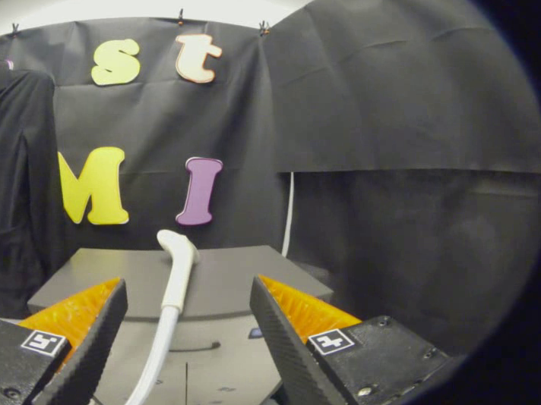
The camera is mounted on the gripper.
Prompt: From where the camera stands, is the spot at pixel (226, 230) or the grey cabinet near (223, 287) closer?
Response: grey cabinet near (223, 287)

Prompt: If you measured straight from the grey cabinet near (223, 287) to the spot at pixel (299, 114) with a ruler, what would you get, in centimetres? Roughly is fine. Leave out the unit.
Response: 68

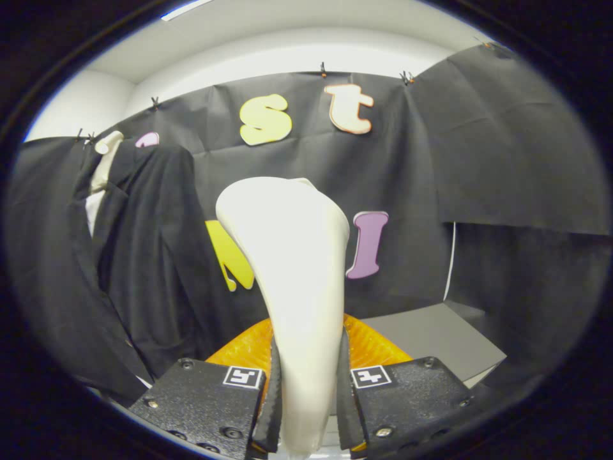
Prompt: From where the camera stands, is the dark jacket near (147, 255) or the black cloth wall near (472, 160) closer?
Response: dark jacket

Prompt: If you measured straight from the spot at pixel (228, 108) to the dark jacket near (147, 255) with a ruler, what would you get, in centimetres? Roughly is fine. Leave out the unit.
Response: 70

